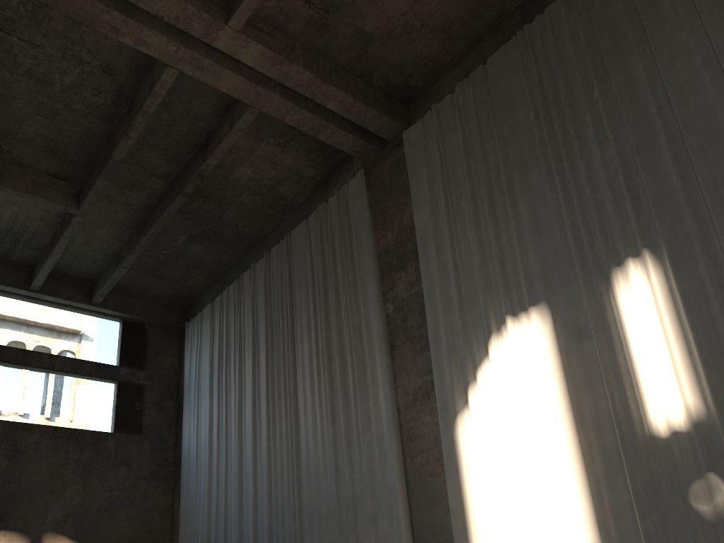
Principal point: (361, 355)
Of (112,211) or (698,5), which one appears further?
(112,211)

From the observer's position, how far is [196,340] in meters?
16.3

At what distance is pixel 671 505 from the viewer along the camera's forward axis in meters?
6.19

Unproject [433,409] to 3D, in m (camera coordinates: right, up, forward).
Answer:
(1.06, -0.81, 9.28)

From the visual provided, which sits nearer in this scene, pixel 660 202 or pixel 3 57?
pixel 660 202

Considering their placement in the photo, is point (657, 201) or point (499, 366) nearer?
point (657, 201)

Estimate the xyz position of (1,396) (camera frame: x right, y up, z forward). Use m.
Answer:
(-22.25, -2.52, 38.38)

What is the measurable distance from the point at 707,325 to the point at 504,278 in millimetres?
2761

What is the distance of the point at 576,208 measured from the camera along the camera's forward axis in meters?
7.76

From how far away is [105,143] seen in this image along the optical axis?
11511 millimetres

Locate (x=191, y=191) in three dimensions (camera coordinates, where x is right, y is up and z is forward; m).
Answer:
(-3.33, 3.20, 12.10)

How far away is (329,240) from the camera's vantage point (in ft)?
39.7

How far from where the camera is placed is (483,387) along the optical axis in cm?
838

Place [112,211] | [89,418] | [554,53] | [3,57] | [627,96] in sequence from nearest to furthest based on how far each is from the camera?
[627,96] < [554,53] < [3,57] < [112,211] < [89,418]

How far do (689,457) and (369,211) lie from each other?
7026 mm

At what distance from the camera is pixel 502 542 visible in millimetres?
7677

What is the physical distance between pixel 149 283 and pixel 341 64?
8.41m

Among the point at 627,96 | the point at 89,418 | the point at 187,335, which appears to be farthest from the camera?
the point at 89,418

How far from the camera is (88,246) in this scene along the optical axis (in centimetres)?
1445

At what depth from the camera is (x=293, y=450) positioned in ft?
37.9

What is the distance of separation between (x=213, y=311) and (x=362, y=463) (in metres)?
7.40

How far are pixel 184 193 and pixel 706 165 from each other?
29.9ft

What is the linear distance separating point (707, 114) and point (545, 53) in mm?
2797
